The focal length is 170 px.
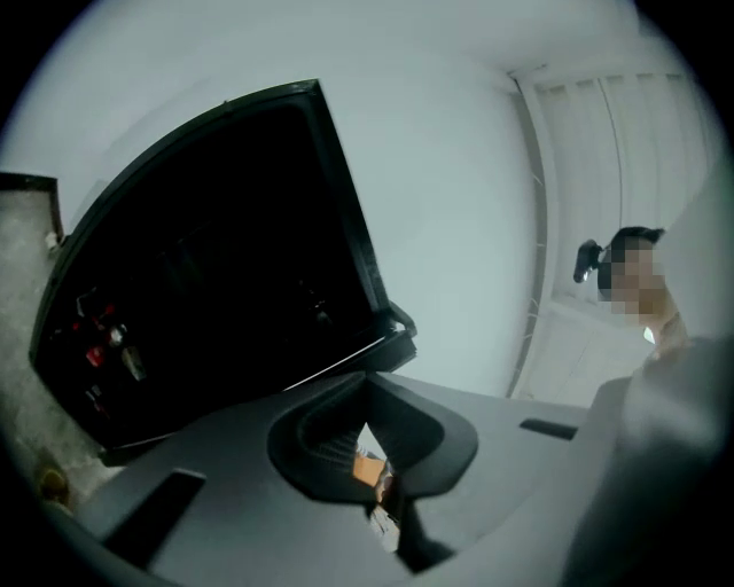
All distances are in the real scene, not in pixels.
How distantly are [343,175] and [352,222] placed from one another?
0.184 ft

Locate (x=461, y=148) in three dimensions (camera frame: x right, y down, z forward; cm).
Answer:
(46.8, -71.4, 64.9)

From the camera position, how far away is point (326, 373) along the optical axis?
0.227 meters

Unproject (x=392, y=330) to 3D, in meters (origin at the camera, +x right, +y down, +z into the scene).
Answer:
(0.038, 0.058, 0.253)

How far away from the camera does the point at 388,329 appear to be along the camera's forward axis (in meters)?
0.253

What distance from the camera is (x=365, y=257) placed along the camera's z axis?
214 millimetres

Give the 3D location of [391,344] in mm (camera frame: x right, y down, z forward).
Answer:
(35, 75, 238)

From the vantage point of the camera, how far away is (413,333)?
24.6 cm

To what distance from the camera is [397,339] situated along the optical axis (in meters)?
0.240

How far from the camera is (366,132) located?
0.480 m

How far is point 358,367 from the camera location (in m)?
0.228

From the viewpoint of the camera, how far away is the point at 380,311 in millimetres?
246

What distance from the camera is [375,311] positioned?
0.801 feet
